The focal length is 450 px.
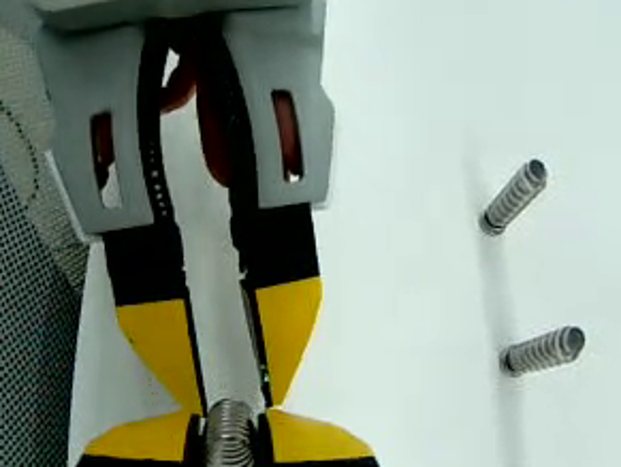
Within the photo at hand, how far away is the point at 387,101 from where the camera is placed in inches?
11.02

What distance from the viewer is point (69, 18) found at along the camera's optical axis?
92 millimetres

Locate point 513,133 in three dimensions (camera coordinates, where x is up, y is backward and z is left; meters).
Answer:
(0.064, -0.276, -0.138)

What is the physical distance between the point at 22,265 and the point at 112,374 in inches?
3.88

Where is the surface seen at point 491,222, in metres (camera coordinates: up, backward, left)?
(0.005, -0.241, -0.104)

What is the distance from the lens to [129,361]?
20.8 centimetres

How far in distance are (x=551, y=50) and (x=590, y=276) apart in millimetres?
191

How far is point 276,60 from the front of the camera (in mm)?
122

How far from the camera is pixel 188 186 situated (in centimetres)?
24.8

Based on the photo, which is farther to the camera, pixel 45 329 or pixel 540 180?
pixel 45 329

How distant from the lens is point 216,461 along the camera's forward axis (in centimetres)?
10.1

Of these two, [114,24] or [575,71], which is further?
[575,71]

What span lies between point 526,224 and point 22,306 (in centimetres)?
30.9

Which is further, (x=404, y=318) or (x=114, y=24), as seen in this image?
(x=404, y=318)

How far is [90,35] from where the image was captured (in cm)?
10.5

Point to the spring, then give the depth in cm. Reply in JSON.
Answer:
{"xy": [227, 448], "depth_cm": 10.6}

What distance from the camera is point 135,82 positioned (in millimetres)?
113

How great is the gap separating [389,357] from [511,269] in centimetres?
8.7
